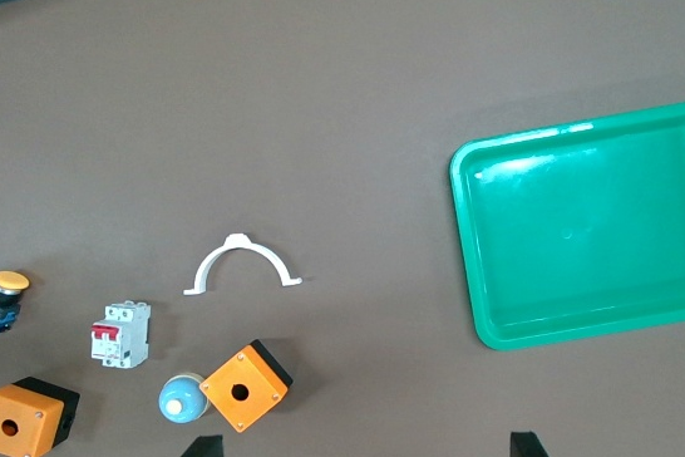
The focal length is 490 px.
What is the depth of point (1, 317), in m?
0.627
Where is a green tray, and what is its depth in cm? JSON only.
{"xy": [597, 239], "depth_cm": 62.1}
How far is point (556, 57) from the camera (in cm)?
60.0
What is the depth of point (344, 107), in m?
0.613
